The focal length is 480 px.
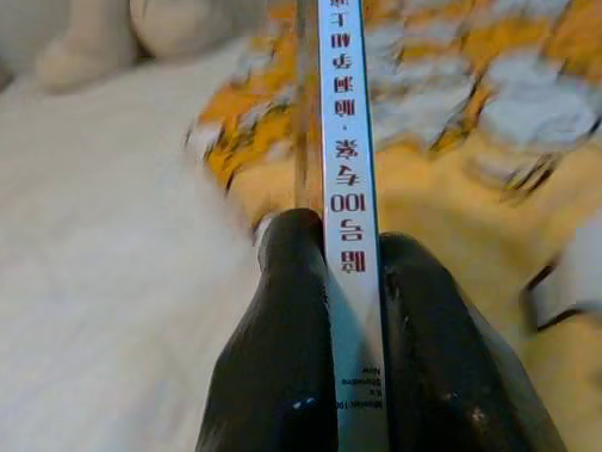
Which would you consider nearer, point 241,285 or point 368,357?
point 368,357

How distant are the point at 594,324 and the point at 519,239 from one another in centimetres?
8.7

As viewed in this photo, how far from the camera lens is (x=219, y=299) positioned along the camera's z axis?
1.200 feet

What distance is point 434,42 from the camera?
0.73 metres

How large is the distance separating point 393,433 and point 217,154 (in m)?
0.44

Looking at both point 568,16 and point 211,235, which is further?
point 568,16

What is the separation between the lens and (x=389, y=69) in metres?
0.67

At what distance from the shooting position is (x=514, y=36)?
0.67 m

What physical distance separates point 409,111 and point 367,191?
482mm

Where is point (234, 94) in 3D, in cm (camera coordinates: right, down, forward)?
(-10.1, -19.8, 72.8)

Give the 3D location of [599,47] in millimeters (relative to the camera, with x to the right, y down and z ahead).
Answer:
(355, -213, 561)

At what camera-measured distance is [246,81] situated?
77.2 cm

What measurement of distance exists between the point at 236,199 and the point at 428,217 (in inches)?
6.60

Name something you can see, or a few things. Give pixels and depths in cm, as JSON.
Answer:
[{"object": "book", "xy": [343, 161], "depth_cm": 9.3}]

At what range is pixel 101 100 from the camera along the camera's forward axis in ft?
3.05

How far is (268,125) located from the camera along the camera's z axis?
57.9 centimetres

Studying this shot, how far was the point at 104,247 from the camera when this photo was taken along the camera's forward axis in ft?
1.56

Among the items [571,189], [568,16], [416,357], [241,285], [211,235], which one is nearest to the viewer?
[416,357]
